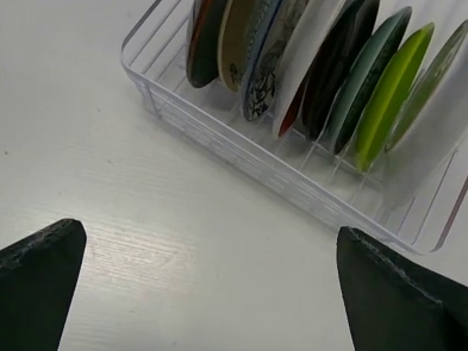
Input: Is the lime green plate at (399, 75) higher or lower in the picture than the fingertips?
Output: The lime green plate at (399, 75) is higher in the picture.
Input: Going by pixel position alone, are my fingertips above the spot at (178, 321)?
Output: Yes.
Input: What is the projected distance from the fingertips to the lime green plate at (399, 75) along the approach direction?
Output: Approx. 0.22 metres.
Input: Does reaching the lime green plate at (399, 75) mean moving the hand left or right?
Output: I'm going with right.
